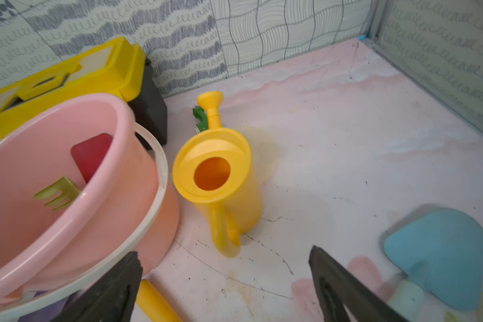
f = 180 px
Operator: L/R offset to the pink bucket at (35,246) from the tips (inches)? No need to be exact.
Robot: 5 inches to the left, more or less.
